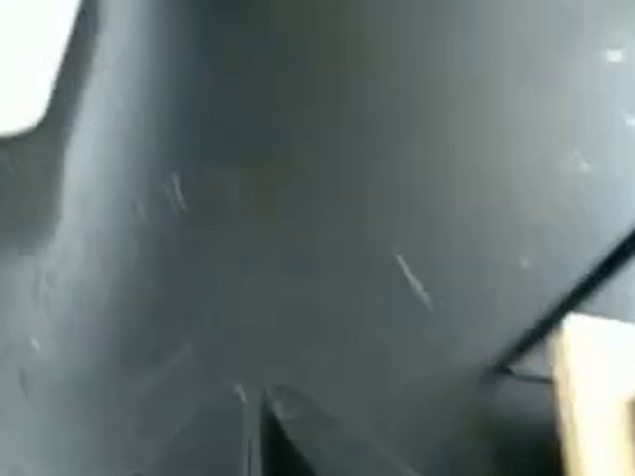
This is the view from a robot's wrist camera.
Q: Who's farther from the camera here, the point at (465, 465) or the point at (187, 70)?
A: the point at (187, 70)
Q: How far is the point at (383, 194) from where the picture was taken (centimeters)?
A: 40.2 cm
Q: Give the depth of the point at (484, 362) relative to the camera. Use centimeters.
A: 35.6 cm
